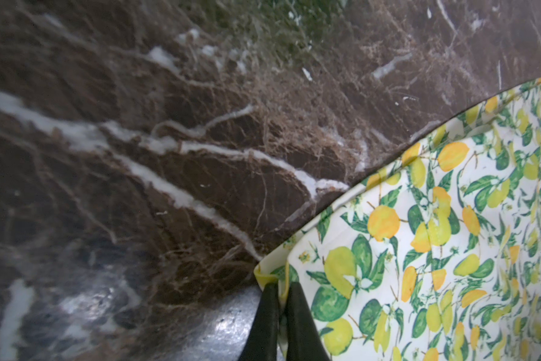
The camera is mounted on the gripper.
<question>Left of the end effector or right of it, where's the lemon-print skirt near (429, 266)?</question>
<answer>right</answer>
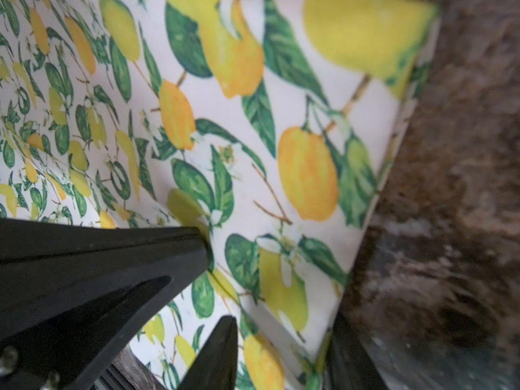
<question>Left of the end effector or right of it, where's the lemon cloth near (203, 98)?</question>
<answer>left</answer>
